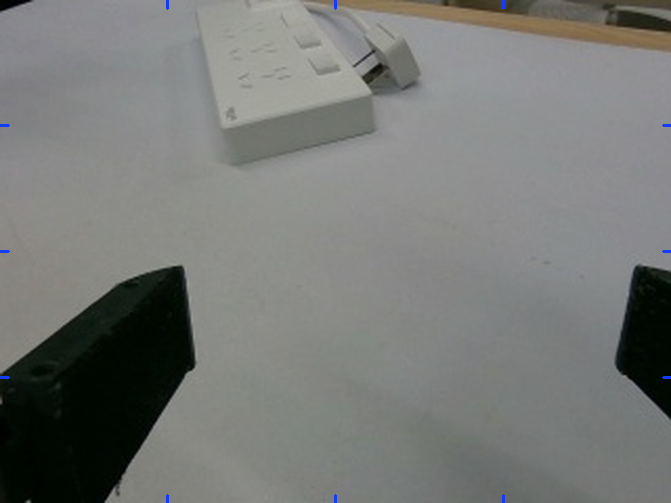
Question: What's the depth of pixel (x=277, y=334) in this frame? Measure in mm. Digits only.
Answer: 176

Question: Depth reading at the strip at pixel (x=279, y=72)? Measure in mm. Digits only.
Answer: 282

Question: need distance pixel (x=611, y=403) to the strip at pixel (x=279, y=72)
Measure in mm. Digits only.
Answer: 246

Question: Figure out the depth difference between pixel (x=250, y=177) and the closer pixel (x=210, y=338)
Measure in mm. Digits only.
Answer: 72

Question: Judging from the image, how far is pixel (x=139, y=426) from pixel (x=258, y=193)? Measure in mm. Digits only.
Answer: 171

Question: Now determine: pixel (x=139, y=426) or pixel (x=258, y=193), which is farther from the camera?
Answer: pixel (x=258, y=193)

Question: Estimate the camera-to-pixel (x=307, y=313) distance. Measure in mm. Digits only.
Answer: 182

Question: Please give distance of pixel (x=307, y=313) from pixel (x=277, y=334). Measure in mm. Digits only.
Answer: 14

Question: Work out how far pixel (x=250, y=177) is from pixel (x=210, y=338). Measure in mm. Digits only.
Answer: 104

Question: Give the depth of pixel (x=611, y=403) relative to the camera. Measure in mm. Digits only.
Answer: 140

